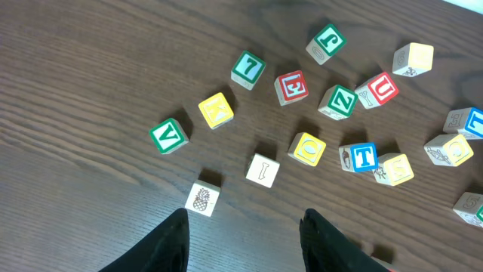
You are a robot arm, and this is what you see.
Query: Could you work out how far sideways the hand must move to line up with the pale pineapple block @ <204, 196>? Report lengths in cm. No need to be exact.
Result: left 4
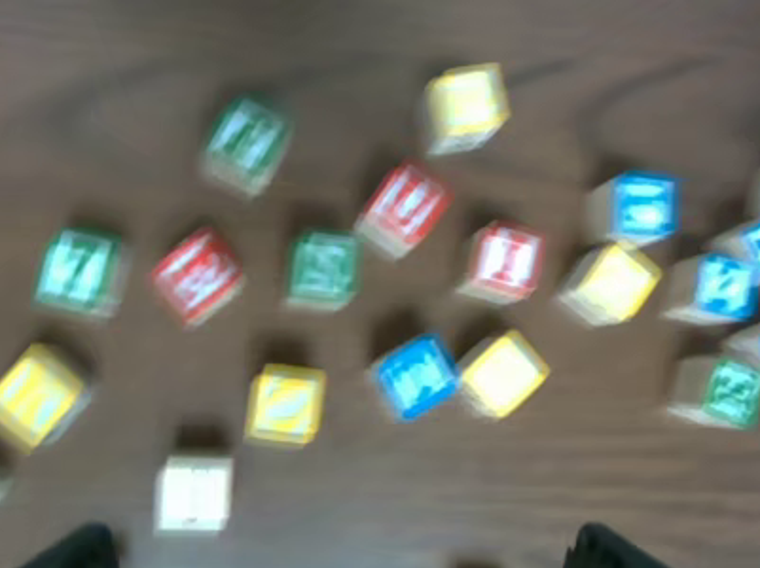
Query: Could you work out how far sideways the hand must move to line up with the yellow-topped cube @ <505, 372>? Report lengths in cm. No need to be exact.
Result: right 8
